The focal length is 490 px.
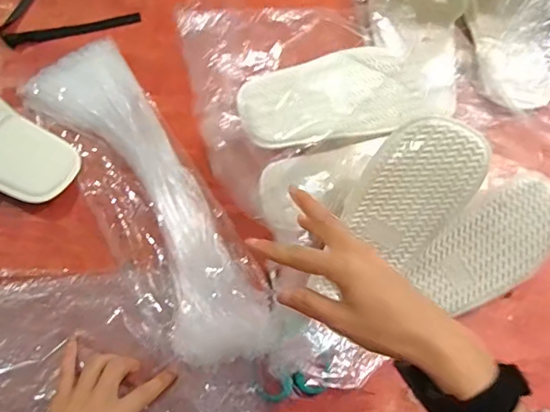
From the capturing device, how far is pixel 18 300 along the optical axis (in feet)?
1.678

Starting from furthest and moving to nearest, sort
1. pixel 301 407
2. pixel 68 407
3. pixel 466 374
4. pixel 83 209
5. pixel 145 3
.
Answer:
pixel 145 3, pixel 83 209, pixel 301 407, pixel 68 407, pixel 466 374

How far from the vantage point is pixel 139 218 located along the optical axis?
1.785ft

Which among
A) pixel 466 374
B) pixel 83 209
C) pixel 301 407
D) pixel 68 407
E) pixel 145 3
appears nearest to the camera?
pixel 466 374

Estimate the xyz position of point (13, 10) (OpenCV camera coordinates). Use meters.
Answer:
(-0.349, -0.261, 0.630)

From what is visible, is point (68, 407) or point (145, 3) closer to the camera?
point (68, 407)

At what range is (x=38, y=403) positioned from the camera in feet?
1.614

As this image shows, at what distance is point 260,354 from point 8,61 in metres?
0.483

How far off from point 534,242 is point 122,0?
579 millimetres

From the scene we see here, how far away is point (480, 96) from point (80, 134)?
19.45 inches

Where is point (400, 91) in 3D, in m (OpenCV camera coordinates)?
(0.144, -0.132, 0.571)

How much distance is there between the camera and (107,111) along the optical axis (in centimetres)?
57.3

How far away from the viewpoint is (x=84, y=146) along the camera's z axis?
1.909 ft

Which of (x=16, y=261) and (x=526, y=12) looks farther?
(x=526, y=12)

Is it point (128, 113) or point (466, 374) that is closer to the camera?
point (466, 374)

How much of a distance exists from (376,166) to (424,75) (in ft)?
0.651

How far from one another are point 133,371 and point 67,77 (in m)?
0.351

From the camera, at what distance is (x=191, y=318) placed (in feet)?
1.636

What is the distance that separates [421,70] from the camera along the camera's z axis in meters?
0.606

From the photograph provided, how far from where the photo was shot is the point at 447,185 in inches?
18.65

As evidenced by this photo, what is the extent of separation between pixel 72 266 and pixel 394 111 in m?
0.399

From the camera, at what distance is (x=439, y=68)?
2.018ft

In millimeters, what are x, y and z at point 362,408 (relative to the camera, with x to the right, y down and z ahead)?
(89, 210, 516)
